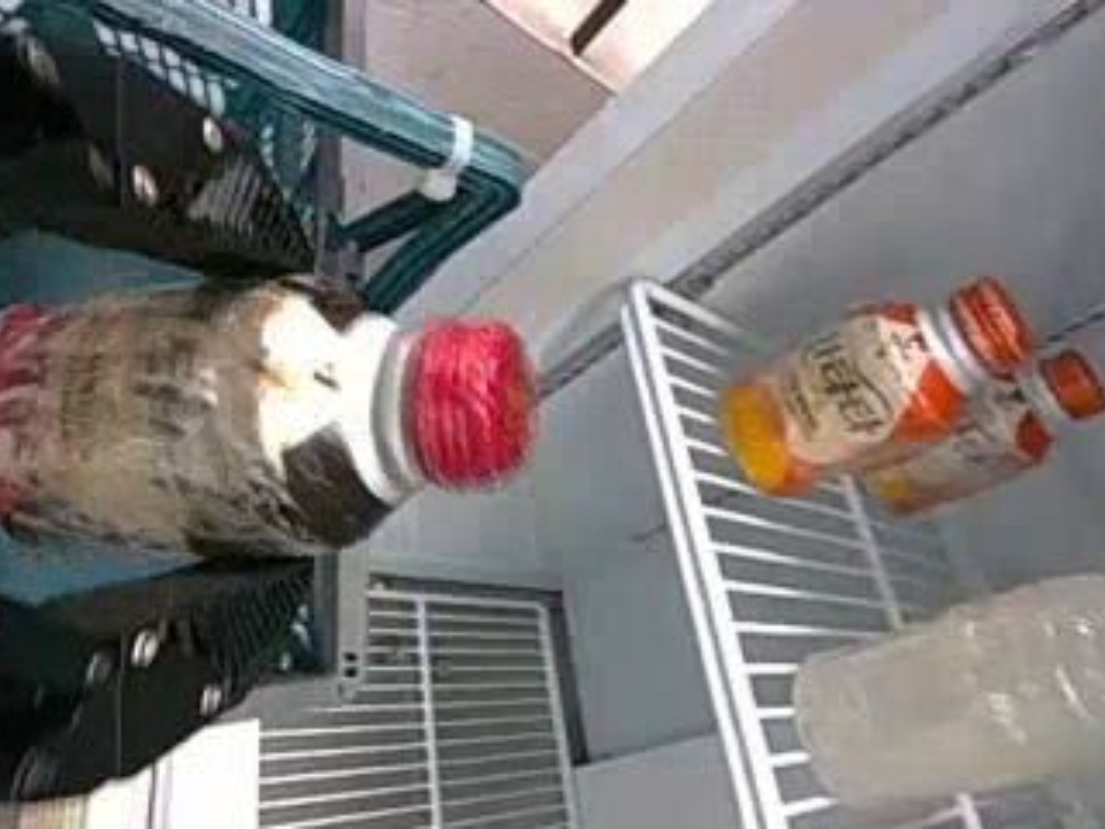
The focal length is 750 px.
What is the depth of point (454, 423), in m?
0.165
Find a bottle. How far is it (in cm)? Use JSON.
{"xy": [858, 398], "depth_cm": 31.5}
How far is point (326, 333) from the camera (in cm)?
16.6
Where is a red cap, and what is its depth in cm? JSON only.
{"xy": [474, 405], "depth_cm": 16.4}
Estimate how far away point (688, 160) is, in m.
0.326
